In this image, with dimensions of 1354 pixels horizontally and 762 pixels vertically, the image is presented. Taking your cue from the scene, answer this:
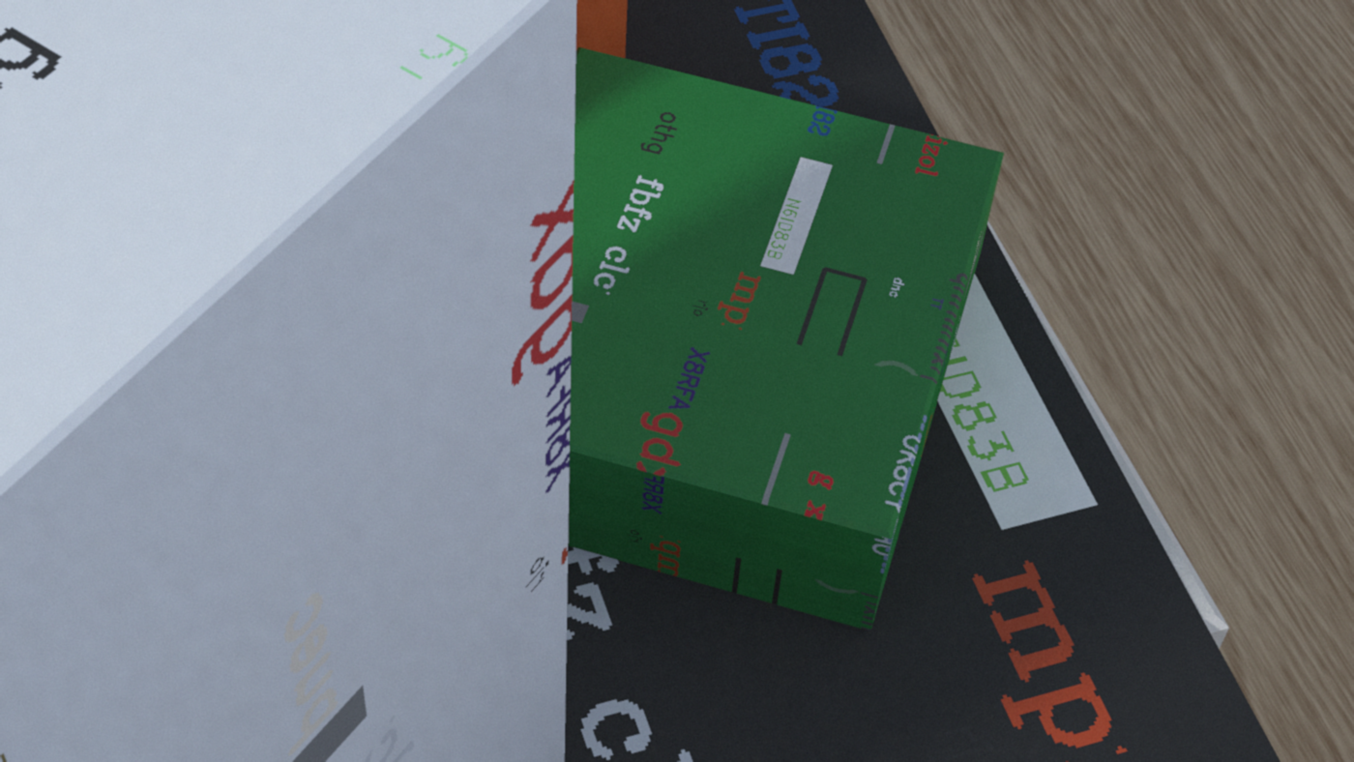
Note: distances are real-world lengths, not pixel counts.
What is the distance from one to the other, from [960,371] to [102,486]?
229 millimetres

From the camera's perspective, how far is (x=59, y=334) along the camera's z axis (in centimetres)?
18.3

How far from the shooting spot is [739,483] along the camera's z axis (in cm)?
34.1

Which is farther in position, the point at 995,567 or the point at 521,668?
the point at 995,567

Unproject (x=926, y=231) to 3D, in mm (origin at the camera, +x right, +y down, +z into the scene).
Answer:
(42, -25, 374)

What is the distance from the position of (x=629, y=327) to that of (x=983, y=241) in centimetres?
8.1

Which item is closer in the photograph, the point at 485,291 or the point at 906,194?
the point at 485,291

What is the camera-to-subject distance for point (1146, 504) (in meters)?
0.377

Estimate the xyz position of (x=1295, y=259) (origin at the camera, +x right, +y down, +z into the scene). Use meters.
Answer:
(0.425, -0.083, 1.531)

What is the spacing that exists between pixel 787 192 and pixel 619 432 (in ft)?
0.191

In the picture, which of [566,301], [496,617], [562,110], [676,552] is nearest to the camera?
[562,110]

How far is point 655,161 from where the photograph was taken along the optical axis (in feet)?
1.250

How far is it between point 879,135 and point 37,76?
0.209 metres

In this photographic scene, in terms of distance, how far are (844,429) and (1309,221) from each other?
1.280m

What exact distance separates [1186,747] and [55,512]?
21.7 centimetres

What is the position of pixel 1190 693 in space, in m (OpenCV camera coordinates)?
(0.082, 0.050, 0.355)

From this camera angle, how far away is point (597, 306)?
0.361 m

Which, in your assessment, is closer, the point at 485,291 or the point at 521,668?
the point at 485,291

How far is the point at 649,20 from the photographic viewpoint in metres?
0.443

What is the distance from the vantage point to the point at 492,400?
0.247 metres

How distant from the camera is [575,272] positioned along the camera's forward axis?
0.365 metres

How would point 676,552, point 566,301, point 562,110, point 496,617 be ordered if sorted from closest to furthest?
1. point 562,110
2. point 566,301
3. point 496,617
4. point 676,552

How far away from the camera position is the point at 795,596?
1.170 ft
